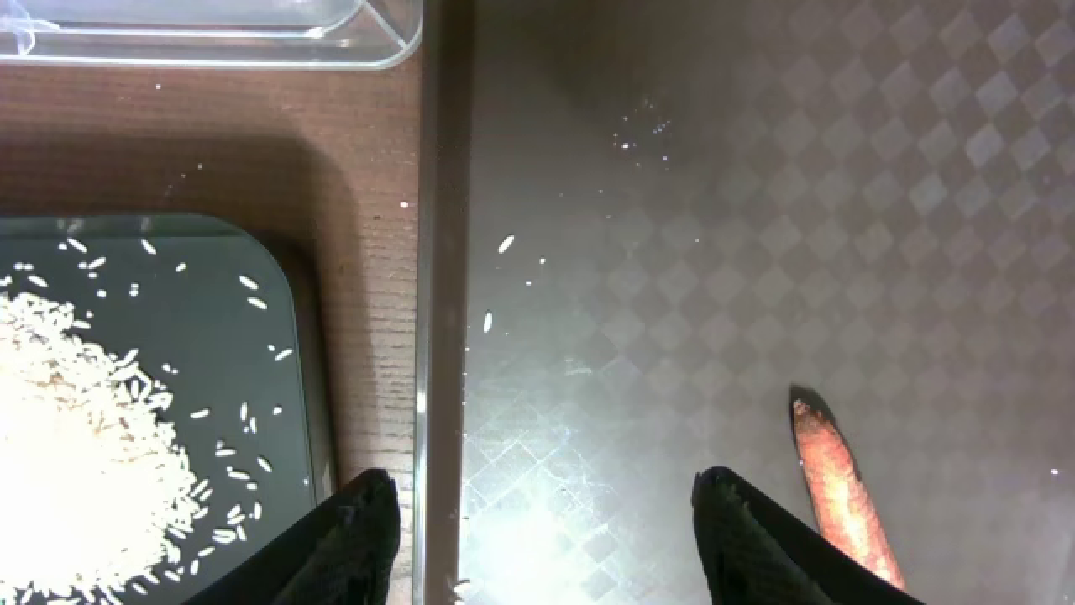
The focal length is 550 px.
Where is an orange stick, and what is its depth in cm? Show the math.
Location: (845, 511)
Edges: (813, 502), (860, 482)
Size in pixels = sqrt((860 - 813)^2 + (502 - 482)^2) = 51 px
True size: about 1.8 cm
Depth = focal length * true size / size in pixels = 550 * 1.8 / 51 = 19.4 cm
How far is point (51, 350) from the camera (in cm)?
18.0
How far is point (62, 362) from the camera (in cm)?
18.1
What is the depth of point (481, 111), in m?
0.177
